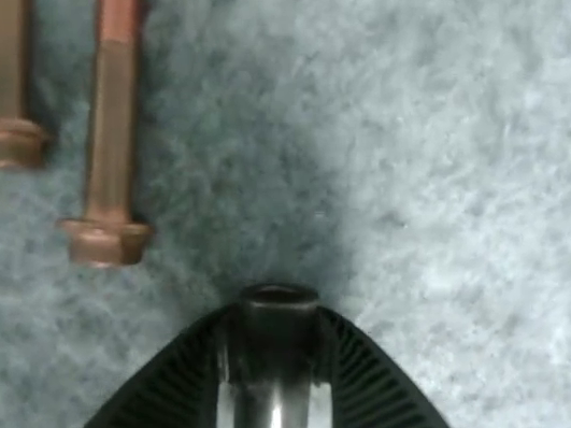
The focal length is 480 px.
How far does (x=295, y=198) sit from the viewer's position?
0.377 feet

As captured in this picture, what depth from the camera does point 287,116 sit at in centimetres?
11.3

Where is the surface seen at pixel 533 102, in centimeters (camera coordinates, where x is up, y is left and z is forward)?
(2.7, -6.0, 11.6)

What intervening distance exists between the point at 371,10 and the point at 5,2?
0.078 metres

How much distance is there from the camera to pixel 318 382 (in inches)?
4.23

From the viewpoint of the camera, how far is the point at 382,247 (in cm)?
11.7

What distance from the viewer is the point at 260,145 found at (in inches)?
4.47

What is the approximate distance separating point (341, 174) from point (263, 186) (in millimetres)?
19

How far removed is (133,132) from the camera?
4.23 inches

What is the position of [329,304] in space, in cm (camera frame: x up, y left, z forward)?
(-2.2, -1.1, 11.7)

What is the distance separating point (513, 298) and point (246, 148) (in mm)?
76

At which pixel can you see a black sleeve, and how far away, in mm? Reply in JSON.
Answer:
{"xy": [274, 343], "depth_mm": 102}

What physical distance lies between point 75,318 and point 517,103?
0.116 meters

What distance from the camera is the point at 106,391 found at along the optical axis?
0.117 m

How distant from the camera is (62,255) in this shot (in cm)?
11.4

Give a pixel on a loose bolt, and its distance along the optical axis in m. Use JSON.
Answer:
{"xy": [113, 113], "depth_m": 0.105}
